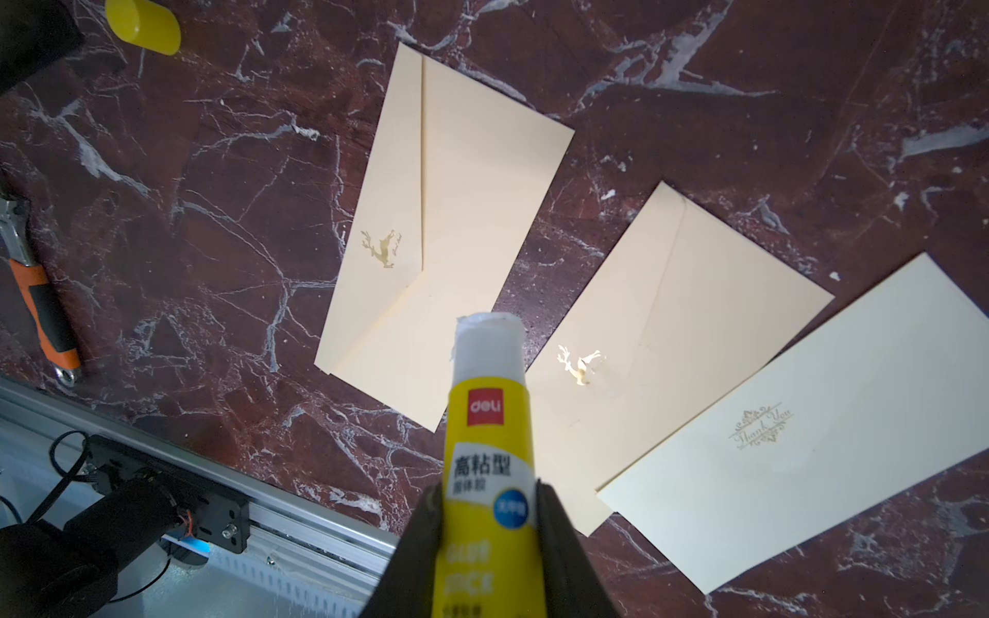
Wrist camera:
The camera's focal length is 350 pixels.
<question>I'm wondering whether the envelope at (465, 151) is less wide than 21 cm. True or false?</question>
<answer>True.</answer>
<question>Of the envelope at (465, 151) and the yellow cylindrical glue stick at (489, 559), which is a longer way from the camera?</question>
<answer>The envelope.</answer>
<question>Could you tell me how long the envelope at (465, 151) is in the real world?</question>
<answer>21.9 cm.</answer>
